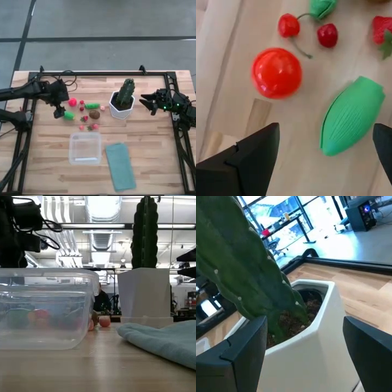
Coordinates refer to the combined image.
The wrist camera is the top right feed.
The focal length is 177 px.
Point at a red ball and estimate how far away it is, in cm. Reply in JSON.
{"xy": [276, 73], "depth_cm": 17.4}
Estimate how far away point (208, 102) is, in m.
0.211
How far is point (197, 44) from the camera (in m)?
0.211
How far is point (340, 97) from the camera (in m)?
0.188
